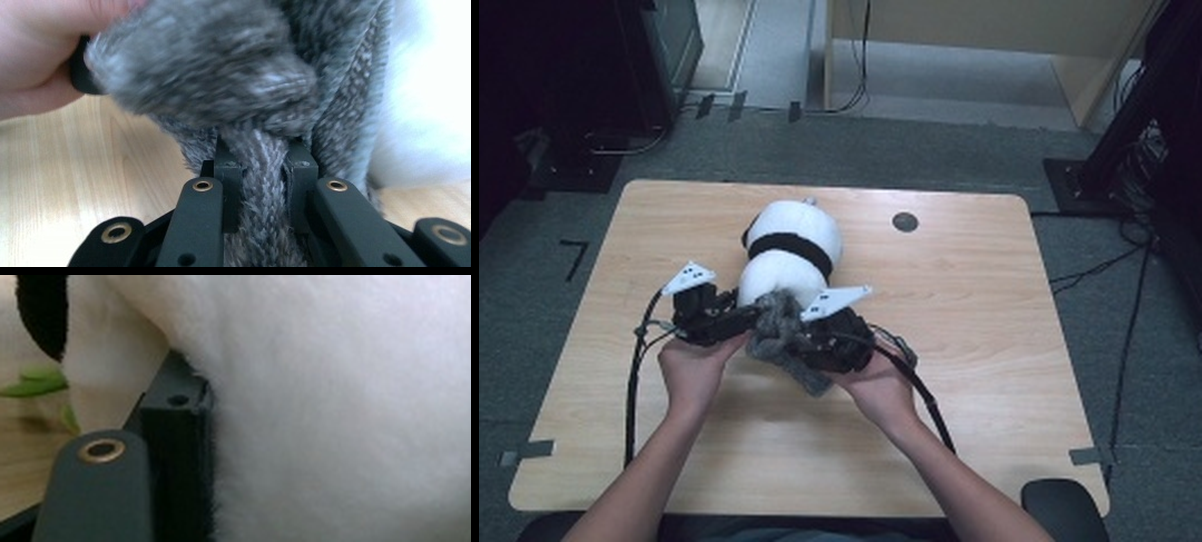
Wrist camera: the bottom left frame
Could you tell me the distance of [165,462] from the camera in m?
0.08

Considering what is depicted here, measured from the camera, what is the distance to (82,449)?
0.07m

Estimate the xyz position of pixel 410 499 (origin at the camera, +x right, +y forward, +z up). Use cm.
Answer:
(2.5, 7.6, -1.3)

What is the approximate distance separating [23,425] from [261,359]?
154 mm

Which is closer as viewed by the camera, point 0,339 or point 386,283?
point 386,283

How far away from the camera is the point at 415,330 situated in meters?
0.08

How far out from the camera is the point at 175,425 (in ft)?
0.25

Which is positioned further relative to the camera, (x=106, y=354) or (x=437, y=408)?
(x=106, y=354)

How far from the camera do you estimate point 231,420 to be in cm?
8.3

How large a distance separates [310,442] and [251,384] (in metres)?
0.01

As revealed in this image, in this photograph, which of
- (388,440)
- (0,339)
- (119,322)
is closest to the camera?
(388,440)

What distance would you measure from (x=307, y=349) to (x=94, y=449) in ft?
0.11

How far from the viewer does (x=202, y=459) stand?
79 mm

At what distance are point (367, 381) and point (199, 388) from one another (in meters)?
0.03

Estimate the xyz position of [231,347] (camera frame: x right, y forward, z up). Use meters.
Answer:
(0.000, 0.081, 0.009)

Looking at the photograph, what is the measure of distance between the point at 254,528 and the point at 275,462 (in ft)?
0.04

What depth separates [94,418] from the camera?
0.350ft

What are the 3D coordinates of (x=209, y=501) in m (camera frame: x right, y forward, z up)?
(-0.004, 0.084, -0.014)

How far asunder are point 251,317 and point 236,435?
0.02 meters

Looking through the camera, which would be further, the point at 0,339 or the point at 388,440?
the point at 0,339

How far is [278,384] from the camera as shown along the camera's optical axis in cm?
7.9

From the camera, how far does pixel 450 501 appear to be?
77mm

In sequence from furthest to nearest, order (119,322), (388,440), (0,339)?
(0,339), (119,322), (388,440)
